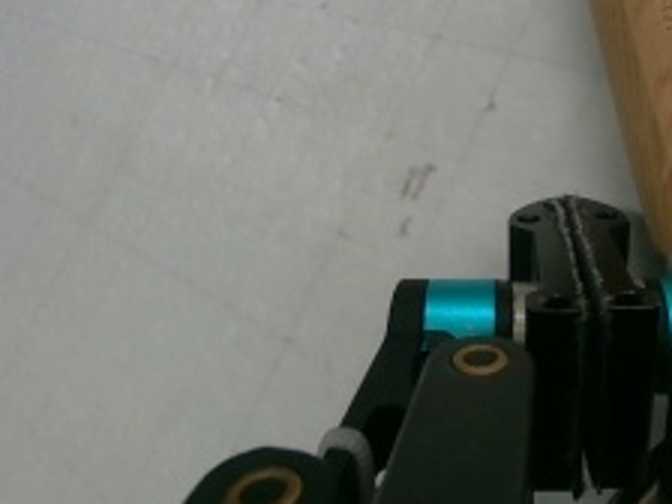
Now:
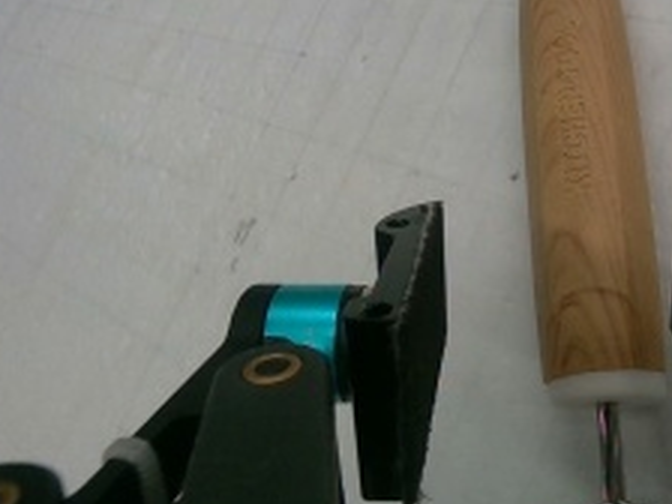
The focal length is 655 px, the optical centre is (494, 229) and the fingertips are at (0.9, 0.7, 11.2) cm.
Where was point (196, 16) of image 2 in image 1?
out of view
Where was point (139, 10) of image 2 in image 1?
out of view
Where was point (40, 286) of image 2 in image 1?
[92, 250]
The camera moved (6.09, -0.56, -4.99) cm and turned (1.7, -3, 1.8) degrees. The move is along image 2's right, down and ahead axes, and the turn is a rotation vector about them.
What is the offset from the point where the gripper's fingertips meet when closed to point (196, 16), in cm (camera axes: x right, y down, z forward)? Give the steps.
In image 1: out of view, so can't triangulate
Estimated depth: about 22.8 cm
Right of the camera: about -10.5 cm
Down from the camera: about -7.5 cm
From the fingertips = (right, down, depth) - fingertips = (-10.5, -7.5, 22.8) - (0.9, 0.7, 11.2) = (-11.4, -8.2, 11.6) cm
Is that point where the fingertips would close? no
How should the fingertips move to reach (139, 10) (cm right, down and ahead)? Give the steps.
In image 1: out of view, so can't triangulate
Estimated depth: about 24.8 cm
Right of the camera: about -13.6 cm
Down from the camera: about -8.4 cm
From the fingertips = (right, down, depth) - fingertips = (-13.6, -8.4, 24.8) - (0.9, 0.7, 11.2) = (-14.5, -9.1, 13.6) cm
Is that point where the fingertips would close? no
